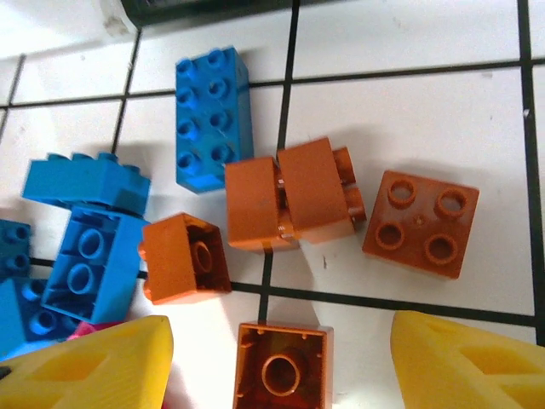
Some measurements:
Measure the width of the orange brick at (421, 221) from the image. (in m) Round it.
That'd be about 0.03 m.
Is the blue brick at (61, 182) or the orange brick at (421, 221) the nearer one?
I'd say the orange brick.
How far do you reckon the blue brick at (61, 182) is from the blue lego at (213, 89), in m? Round it.
Roughly 0.08 m in a straight line.
